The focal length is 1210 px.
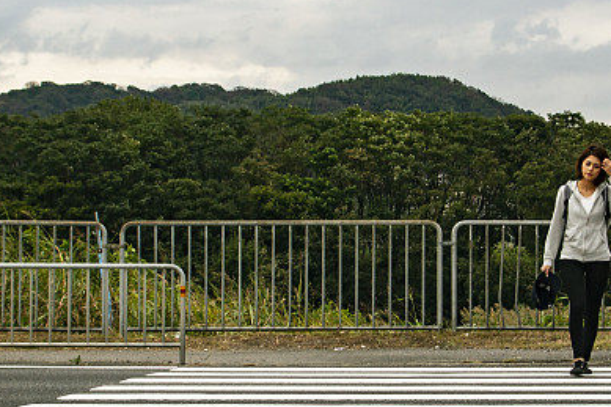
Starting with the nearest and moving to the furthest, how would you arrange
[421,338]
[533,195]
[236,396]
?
[236,396]
[421,338]
[533,195]

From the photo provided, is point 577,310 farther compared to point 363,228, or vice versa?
point 363,228

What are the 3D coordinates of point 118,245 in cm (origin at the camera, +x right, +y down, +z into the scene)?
(-235, 54, 1527)

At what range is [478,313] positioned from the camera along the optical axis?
15.0 meters

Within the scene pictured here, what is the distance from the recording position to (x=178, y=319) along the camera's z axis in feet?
47.8

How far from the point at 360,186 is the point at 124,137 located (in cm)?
1534

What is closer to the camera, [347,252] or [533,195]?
[347,252]

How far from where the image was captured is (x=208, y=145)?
79890mm

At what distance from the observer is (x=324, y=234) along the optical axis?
1471 centimetres

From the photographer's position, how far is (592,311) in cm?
1131

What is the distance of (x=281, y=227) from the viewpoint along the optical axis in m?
15.9

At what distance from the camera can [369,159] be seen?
254ft

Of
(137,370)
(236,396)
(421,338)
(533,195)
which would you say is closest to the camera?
(236,396)

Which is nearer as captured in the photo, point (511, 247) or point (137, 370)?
point (137, 370)

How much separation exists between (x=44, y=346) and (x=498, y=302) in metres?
5.49

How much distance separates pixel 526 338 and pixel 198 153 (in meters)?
66.3

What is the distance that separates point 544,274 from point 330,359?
2.74 meters

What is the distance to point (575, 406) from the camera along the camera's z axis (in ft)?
29.4

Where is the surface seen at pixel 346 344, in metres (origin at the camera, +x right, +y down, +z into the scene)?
(0.49, 1.69, 14.36)

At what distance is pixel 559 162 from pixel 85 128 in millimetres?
30130

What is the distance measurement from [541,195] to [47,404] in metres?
61.1

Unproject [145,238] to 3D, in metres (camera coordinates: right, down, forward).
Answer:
(-2.11, 0.46, 15.99)

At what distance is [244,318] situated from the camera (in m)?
15.4
